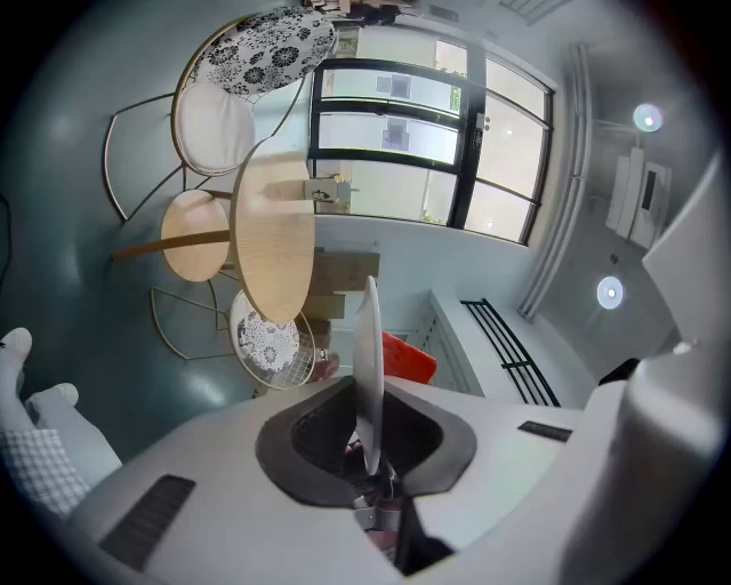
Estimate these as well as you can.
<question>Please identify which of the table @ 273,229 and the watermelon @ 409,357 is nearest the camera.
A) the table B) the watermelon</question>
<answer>B</answer>
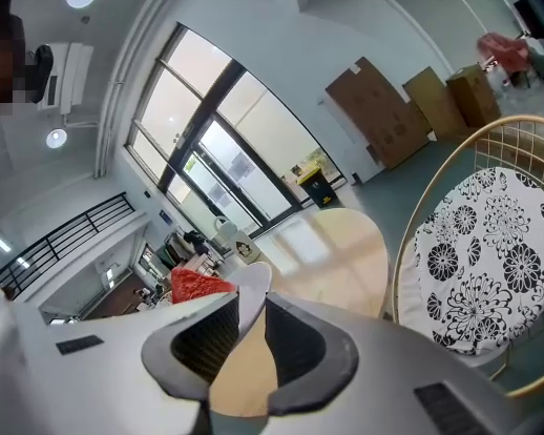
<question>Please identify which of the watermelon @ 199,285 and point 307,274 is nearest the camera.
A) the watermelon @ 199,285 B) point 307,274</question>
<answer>A</answer>
